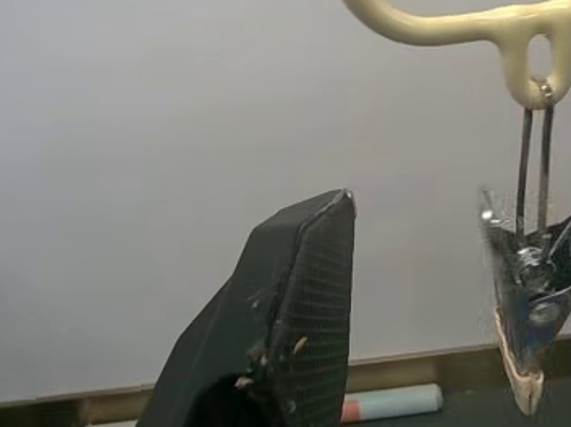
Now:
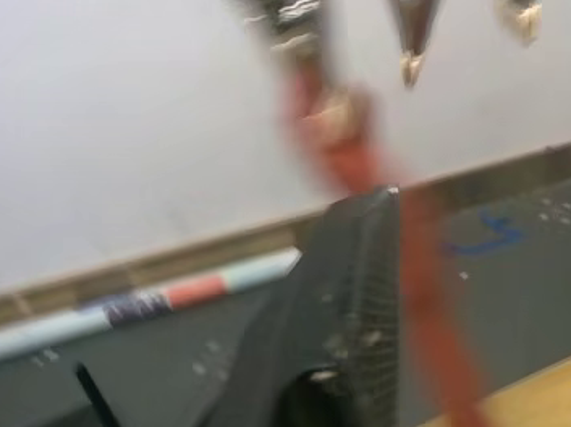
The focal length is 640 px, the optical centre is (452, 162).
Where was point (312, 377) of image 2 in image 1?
on the gripper
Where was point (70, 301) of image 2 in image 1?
hidden
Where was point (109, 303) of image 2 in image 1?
hidden
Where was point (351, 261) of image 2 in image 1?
on the gripper
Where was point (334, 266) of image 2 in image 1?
on the gripper
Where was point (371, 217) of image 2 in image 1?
on the gripper
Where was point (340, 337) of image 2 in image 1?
on the gripper
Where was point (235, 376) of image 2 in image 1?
on the gripper
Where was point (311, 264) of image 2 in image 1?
on the gripper
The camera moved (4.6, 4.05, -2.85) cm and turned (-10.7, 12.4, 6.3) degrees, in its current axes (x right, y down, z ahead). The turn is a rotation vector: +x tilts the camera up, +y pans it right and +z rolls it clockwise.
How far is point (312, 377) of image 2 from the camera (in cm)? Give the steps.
In image 1: it moves with the camera, so can't triangulate
Estimated depth ≈ 6.4 cm
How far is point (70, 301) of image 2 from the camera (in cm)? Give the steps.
In image 1: hidden, so can't triangulate
Estimated depth ≈ 114.2 cm
